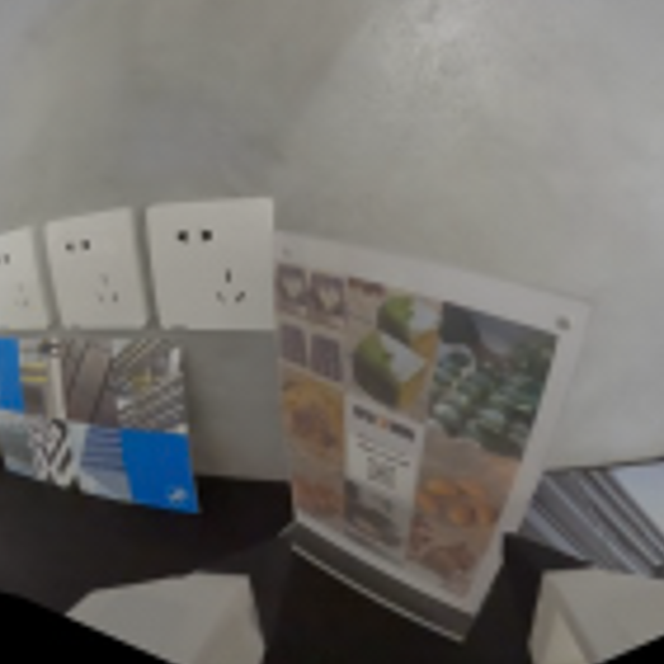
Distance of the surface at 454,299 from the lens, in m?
0.155 meters
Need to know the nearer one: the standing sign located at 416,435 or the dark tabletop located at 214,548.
the standing sign
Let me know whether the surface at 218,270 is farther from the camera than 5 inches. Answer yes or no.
yes
